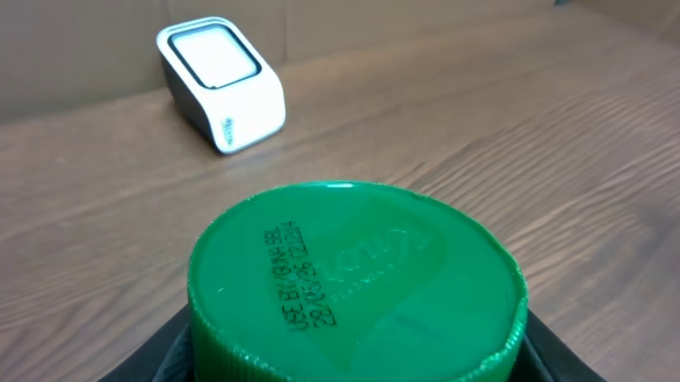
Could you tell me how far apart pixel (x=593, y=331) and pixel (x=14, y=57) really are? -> 58.3 centimetres
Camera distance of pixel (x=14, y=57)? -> 36.4 centimetres
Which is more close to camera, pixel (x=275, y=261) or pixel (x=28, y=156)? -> pixel (x=275, y=261)
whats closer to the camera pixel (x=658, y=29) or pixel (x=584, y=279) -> pixel (x=584, y=279)
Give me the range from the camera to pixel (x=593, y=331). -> 30.3 centimetres
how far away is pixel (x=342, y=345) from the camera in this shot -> 6.1 centimetres
